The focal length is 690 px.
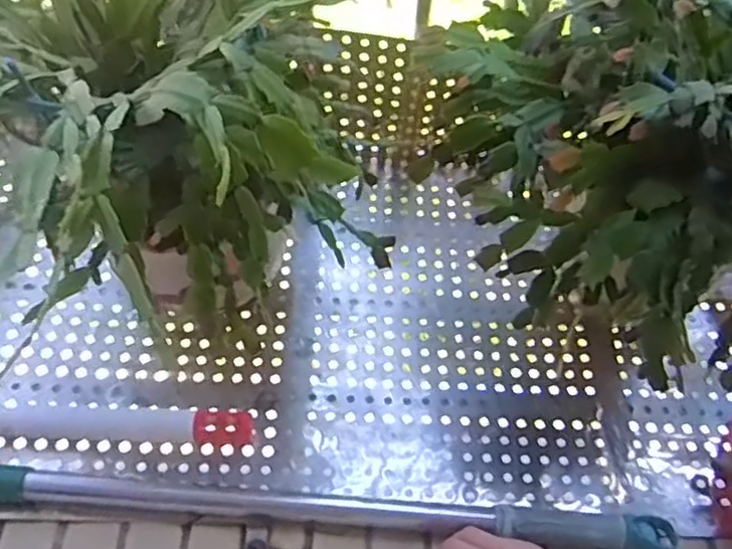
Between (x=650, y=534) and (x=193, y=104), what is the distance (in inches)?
19.36

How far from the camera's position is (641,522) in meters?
0.564

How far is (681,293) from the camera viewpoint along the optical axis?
0.485 m

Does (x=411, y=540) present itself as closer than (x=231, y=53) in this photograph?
No

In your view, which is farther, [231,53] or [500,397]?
[500,397]

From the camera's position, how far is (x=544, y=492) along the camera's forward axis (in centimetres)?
59.5

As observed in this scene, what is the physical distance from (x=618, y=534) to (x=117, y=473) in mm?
426

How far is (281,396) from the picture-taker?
63.7 cm

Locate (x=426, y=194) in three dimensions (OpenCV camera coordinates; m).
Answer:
(0.071, -0.089, 0.787)

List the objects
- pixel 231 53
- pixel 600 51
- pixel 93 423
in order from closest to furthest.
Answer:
pixel 231 53, pixel 600 51, pixel 93 423

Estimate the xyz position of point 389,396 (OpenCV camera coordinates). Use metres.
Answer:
(0.024, 0.117, 0.643)

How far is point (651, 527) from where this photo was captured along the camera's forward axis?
564 millimetres

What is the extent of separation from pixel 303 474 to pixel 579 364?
293mm

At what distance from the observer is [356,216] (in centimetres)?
76.0

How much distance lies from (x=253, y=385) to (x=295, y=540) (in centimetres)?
15.2

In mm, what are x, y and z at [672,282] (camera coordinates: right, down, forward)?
(216, 6, 477)

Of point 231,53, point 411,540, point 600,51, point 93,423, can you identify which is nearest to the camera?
point 231,53

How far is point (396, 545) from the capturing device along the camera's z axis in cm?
55.4

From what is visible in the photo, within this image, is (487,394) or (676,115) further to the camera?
(487,394)

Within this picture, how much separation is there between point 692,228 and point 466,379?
0.255 meters

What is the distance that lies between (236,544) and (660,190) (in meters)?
0.426

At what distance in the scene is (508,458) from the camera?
61.3 cm

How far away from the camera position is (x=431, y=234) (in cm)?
75.7
